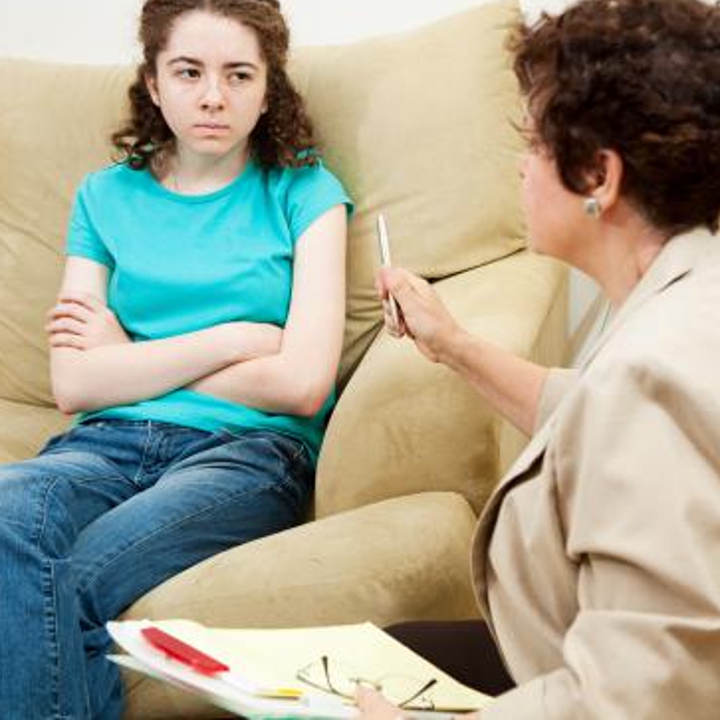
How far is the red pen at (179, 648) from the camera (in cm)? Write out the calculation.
Edge pixels: (141, 629), (223, 673)
True size parallel to the image plane ≈ 7.9 cm
Apparent size = √((223 - 141)² + (673 - 629)²) = 93 px
Focal length ≈ 1490 px
Distance from the camera = focal length · true size / apparent size = 1490 · 7.9 / 93 = 126.6 cm
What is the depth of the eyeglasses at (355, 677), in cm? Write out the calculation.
Edge pixels: (298, 670), (421, 696)
True size parallel to the image plane ≈ 11.0 cm
Apparent size = √((421 - 298)² + (696 - 670)²) = 126 px
Distance from the camera = focal length · true size / apparent size = 1490 · 11.0 / 126 = 130.1 cm
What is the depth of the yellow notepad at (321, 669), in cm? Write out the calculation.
Edge pixels: (107, 626), (490, 700)
True size parallel to the image plane ≈ 34.4 cm
Apparent size = √((490 - 107)² + (700 - 626)²) = 390 px
Distance from the camera = focal length · true size / apparent size = 1490 · 34.4 / 390 = 131.4 cm
